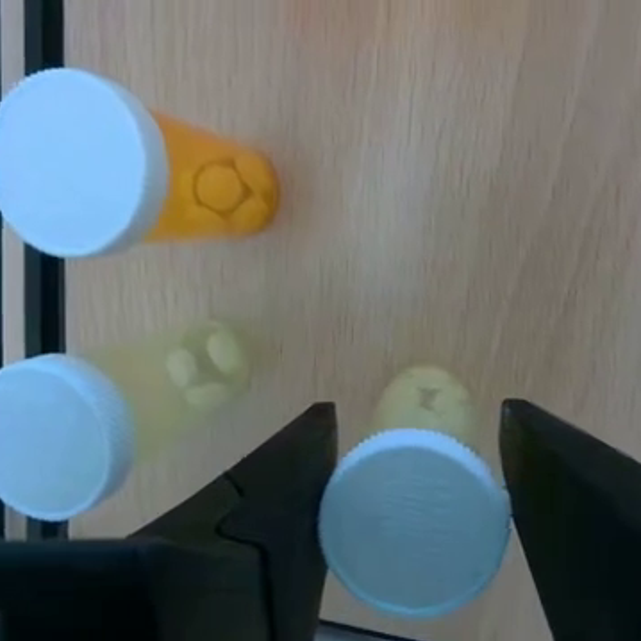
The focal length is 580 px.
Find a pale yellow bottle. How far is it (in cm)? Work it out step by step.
Position in the image: (416, 509)
Edge pixels: (349, 452), (504, 548)
Size in pixels = sqrt((504 - 349)**2 + (548 - 452)**2) = 182 px
Physical size ~ 2.4 cm
Depth = focal length * physical size / size in pixels = 580 * 2.4 / 182 = 7.6 cm
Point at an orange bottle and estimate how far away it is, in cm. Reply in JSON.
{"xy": [81, 165], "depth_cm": 7.8}
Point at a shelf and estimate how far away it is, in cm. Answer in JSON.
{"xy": [538, 213], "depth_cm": 12.9}
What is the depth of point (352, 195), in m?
0.135
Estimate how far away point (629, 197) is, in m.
0.125
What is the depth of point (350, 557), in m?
0.079
